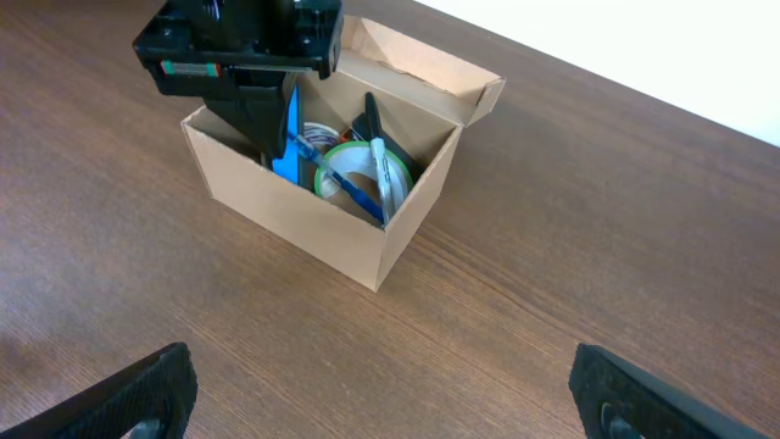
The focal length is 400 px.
> What's the approach-axis offset to the blue pen located at (x=310, y=153) from the fingertips?
A. 16.3 centimetres B. 26.1 centimetres C. 67.3 centimetres D. 41.9 centimetres
B
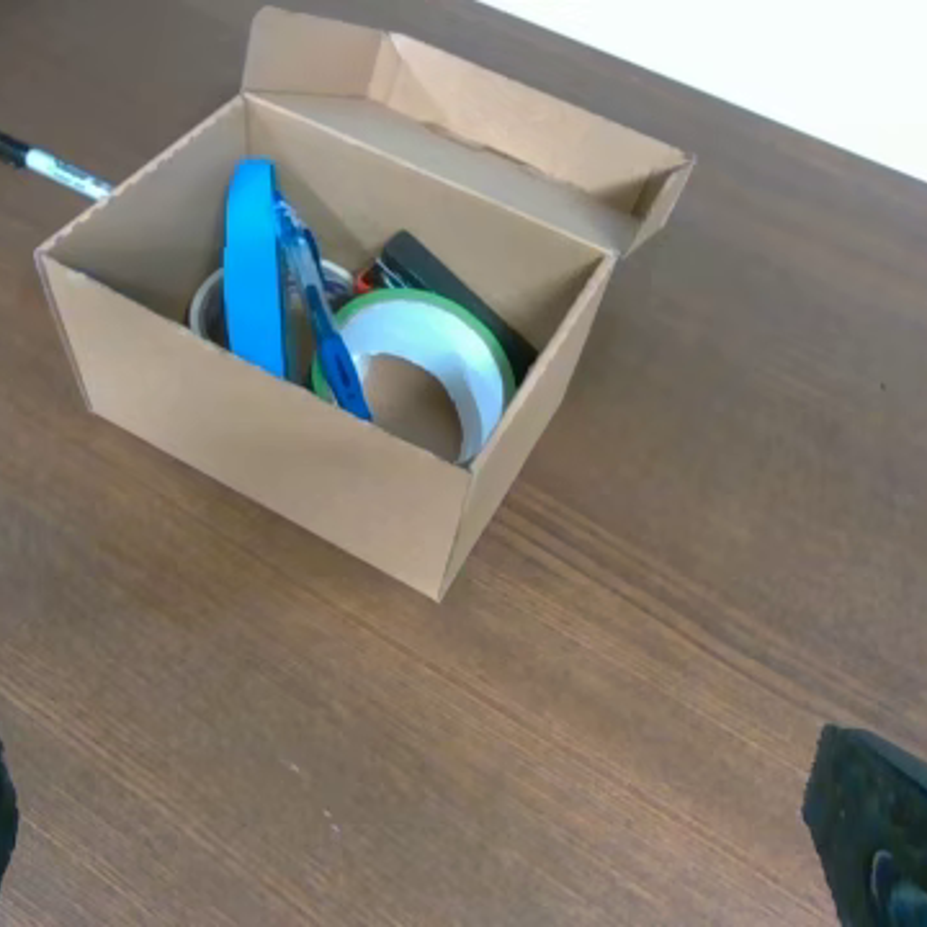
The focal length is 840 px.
> What's the approach-axis offset to the tan cardboard box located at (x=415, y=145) from the fingertips?
A. 18.6 centimetres B. 52.6 centimetres C. 37.2 centimetres D. 26.3 centimetres
C
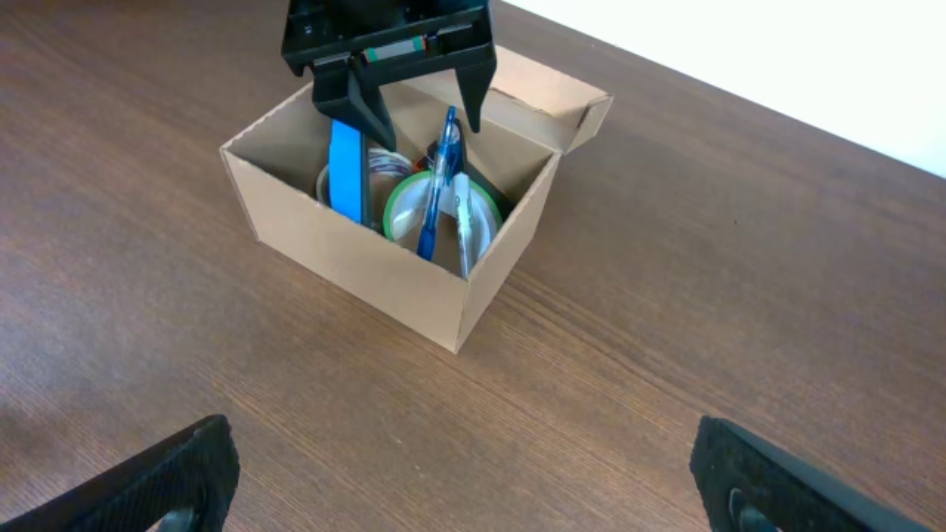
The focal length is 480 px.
> What's the approach-axis offset to the tan cardboard box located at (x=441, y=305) from the fingertips?
A. 20.0 centimetres B. 39.7 centimetres C. 10.1 centimetres
A
